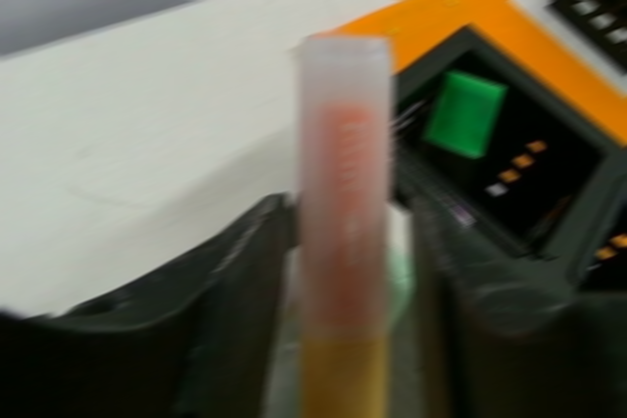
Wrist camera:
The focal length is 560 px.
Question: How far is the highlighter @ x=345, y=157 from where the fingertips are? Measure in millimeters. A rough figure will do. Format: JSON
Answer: {"result_mm": 20}

